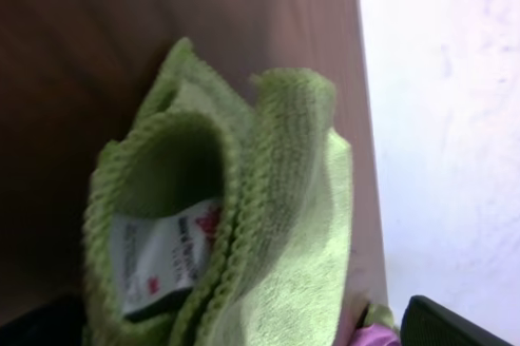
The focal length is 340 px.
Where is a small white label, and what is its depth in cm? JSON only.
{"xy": [159, 247], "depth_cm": 8.3}
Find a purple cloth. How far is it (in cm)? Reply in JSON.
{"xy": [376, 341], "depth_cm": 59.3}
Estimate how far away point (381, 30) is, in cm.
30.7
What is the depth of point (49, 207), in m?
0.096
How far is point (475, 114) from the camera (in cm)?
34.2
